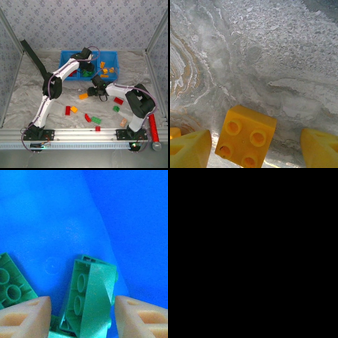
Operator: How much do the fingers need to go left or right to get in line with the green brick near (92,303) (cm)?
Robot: 0.6 cm right
